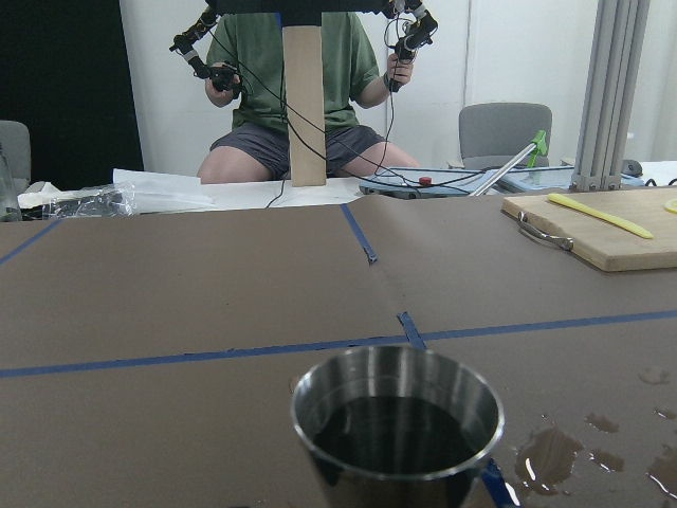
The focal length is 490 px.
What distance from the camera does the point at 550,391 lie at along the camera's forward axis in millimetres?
306

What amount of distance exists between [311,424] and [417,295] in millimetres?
305

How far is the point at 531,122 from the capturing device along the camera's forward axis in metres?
2.32

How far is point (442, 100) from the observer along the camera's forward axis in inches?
103.25

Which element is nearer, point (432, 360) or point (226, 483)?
point (432, 360)

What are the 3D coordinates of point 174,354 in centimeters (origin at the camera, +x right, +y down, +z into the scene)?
(-12.0, 7.1, 35.9)

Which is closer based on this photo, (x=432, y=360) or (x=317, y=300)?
(x=432, y=360)

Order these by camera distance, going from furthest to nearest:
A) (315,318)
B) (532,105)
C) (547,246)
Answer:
(532,105), (547,246), (315,318)

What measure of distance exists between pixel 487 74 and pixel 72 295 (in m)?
2.59

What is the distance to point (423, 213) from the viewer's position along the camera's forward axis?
67.8 cm

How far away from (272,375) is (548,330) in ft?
0.69

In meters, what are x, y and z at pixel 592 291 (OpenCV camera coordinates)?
(0.225, 0.031, 0.436)

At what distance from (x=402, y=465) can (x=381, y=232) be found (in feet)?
1.54

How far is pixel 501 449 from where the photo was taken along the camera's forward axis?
10.27 inches

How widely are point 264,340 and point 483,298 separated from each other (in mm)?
192

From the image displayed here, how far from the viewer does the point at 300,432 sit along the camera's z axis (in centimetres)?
13.4

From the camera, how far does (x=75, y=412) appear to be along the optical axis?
30.0cm

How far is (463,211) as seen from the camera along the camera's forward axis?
68.2cm

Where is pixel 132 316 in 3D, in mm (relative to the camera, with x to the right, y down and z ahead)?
(-174, 51, 416)

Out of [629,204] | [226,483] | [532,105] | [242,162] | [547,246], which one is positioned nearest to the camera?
[226,483]

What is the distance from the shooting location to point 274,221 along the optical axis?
25.99 inches

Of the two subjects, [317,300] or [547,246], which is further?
[547,246]

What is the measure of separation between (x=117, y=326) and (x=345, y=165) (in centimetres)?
126.9
